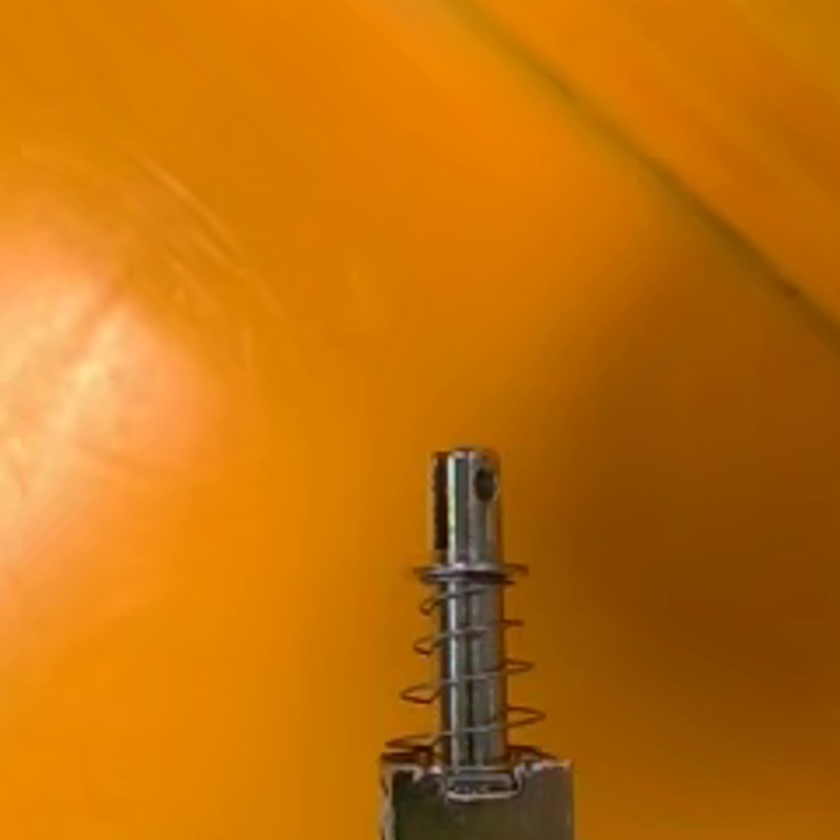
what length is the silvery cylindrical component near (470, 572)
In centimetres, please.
2.5
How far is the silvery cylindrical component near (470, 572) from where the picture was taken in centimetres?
10.6
